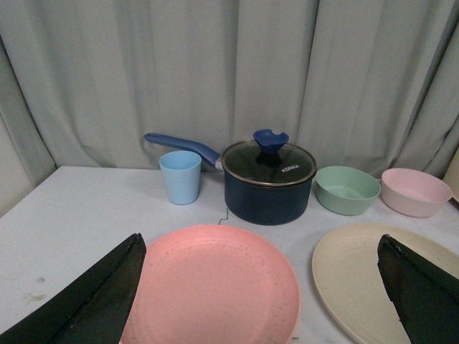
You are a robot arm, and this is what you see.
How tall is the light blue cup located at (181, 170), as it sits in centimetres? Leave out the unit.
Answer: 8.6
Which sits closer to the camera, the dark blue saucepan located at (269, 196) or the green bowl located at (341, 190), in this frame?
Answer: dark blue saucepan
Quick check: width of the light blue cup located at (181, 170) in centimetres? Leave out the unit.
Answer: 6.4
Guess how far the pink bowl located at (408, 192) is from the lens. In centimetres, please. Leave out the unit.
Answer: 60.4
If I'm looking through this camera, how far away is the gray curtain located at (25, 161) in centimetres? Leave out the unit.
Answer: 57.3
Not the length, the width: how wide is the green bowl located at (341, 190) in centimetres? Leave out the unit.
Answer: 11.8
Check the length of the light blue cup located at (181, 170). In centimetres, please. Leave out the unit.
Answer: 10.4
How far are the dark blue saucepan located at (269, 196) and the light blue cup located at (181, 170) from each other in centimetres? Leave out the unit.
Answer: 15.9
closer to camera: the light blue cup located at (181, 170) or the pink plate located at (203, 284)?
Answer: pink plate
